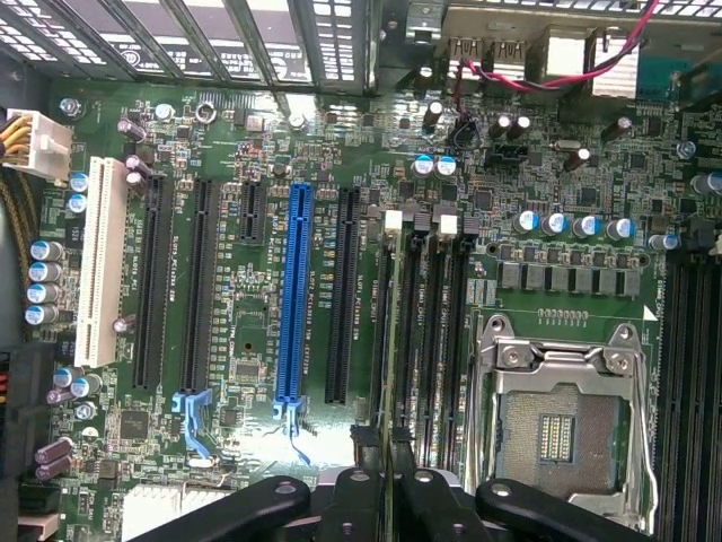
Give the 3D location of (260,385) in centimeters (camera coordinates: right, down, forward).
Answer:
(-4.3, 4.7, 19.1)

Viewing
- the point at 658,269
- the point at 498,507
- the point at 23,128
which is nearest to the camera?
the point at 498,507

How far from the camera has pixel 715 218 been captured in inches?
7.58

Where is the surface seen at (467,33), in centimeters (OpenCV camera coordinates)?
(4.2, -9.4, 17.0)

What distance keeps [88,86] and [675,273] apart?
270mm

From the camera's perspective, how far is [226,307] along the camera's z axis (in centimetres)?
19.2

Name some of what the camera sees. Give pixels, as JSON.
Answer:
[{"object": "ram", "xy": [392, 339]}]

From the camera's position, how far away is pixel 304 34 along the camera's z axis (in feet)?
0.490

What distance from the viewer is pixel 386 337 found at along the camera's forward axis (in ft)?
0.621

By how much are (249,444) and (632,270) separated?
0.595 feet

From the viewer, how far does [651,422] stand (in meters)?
0.190

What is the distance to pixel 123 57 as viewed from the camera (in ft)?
0.575

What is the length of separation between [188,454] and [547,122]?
0.698ft

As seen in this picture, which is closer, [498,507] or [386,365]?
[498,507]

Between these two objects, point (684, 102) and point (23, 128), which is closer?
point (23, 128)

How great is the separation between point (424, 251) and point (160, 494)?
15.1 centimetres

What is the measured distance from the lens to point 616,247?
0.192 meters

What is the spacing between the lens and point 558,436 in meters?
0.188
